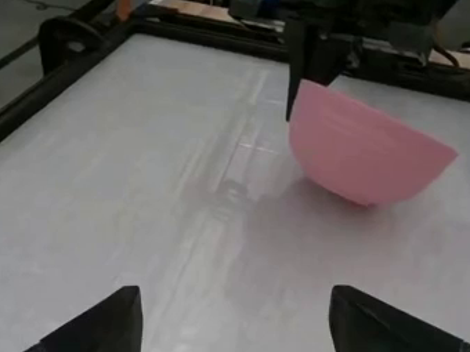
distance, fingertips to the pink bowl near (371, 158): 283 mm
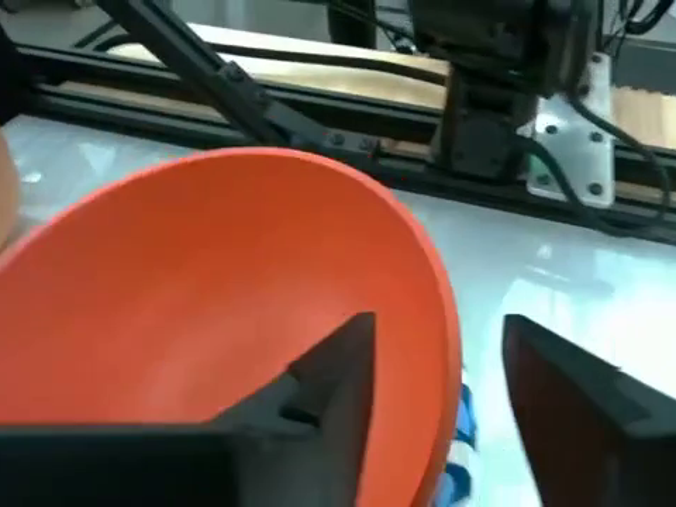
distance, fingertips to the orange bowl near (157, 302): 113 mm
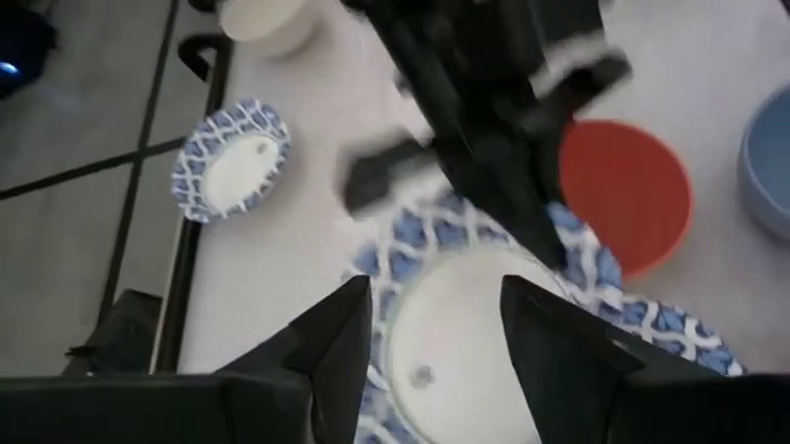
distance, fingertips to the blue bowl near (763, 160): 377 mm
